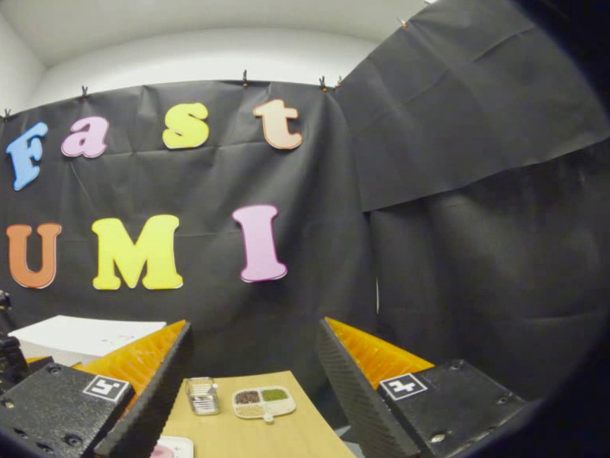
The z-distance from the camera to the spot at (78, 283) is 57.9 centimetres.
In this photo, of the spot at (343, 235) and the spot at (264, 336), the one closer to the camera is the spot at (264, 336).
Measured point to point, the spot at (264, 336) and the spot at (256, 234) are 39.3 centimetres apart.
